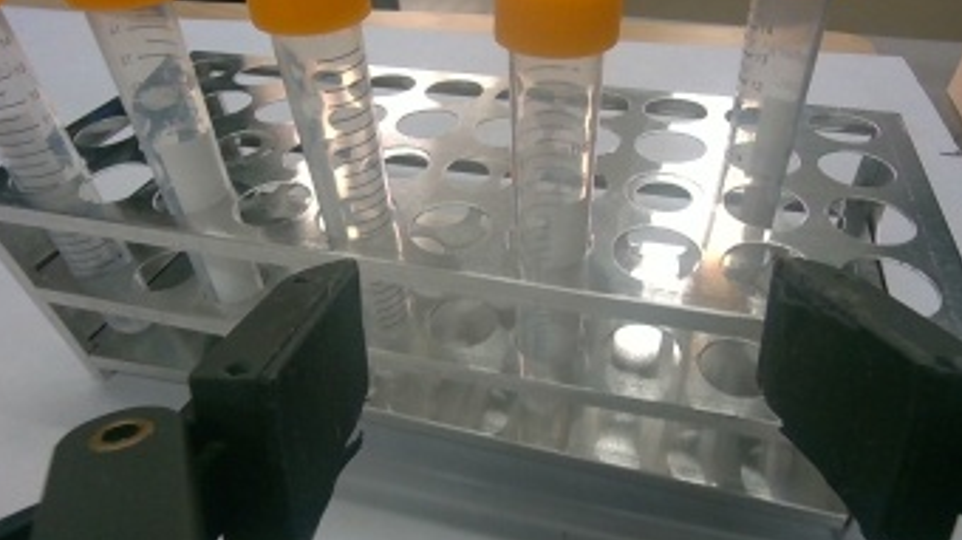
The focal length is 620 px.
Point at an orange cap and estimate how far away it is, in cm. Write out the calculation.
Pixel: (558, 1)
Edges: (496, 12), (621, 12)
Apparent span = 621 - 496 = 125 px
Physical span: about 2.0 cm
Distance = focal length * physical span / apparent span = 620 * 2.0 / 125 = 9.9 cm
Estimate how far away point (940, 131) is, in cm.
32.1
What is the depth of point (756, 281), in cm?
12.7
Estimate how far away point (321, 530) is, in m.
0.166
